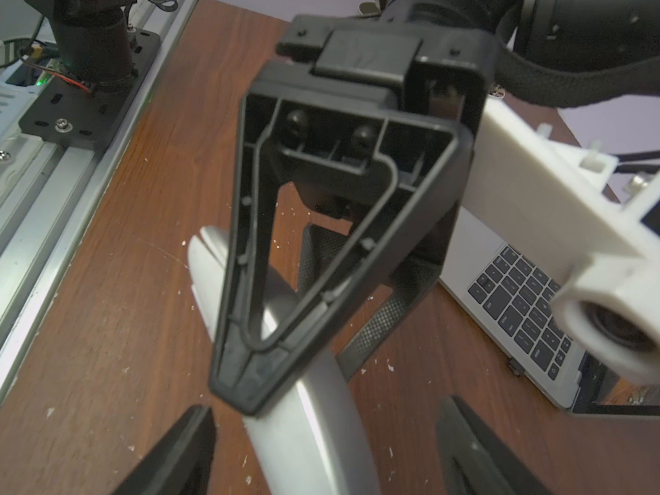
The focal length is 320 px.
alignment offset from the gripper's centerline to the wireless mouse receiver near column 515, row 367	176mm right / 138mm down
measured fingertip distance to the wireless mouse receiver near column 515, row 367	267mm
